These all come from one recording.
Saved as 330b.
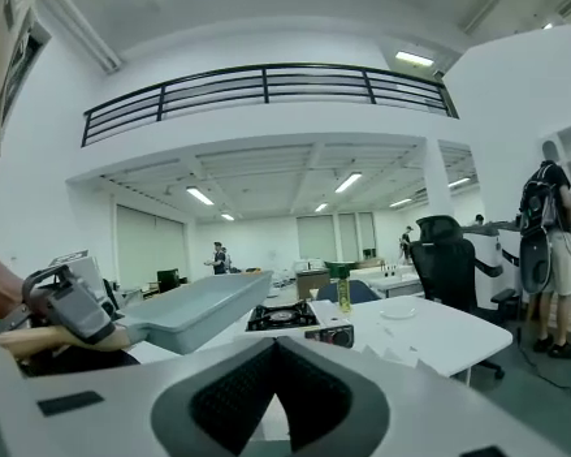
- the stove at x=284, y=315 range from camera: 57 cm
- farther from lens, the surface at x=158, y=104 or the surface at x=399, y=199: the surface at x=399, y=199
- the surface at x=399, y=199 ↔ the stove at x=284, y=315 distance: 557 cm
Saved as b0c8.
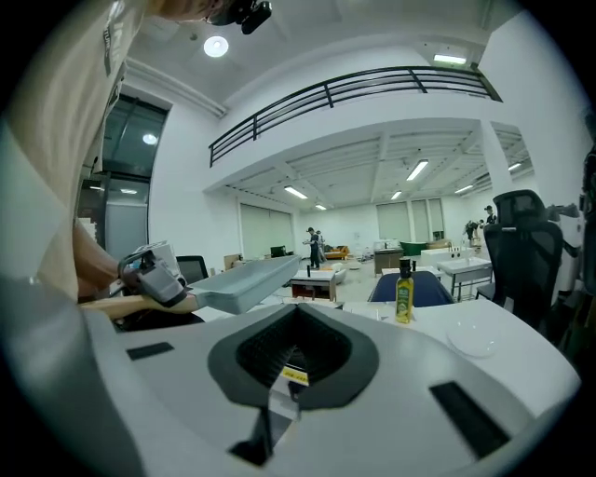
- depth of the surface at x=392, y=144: 197 cm
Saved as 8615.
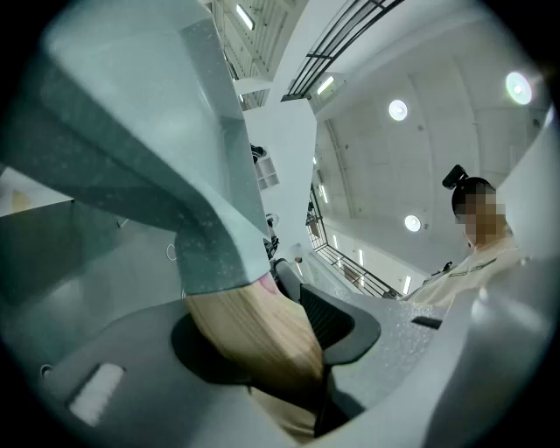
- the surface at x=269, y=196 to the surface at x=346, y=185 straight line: 389 cm
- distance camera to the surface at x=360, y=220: 523 cm
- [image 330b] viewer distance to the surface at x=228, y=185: 410 cm
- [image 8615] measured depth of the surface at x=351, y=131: 398 cm
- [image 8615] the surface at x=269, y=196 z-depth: 327 cm
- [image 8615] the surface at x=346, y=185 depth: 527 cm
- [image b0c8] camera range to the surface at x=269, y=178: 325 cm
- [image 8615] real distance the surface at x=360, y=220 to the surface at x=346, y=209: 82 cm
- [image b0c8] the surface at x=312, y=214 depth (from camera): 553 cm
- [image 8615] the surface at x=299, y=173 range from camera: 336 cm
